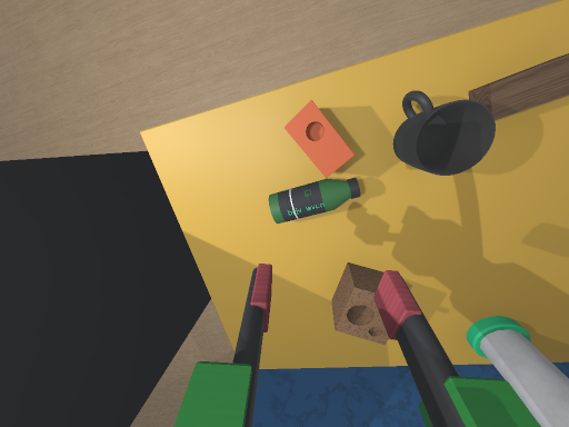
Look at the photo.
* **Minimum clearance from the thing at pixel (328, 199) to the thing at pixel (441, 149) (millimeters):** 64 mm
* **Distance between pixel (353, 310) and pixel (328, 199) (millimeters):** 216 mm
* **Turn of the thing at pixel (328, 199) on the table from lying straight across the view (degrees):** 18°
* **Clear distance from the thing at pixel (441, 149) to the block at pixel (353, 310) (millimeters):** 185 mm
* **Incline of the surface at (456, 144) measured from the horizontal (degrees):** 86°
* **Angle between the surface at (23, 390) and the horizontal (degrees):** 90°
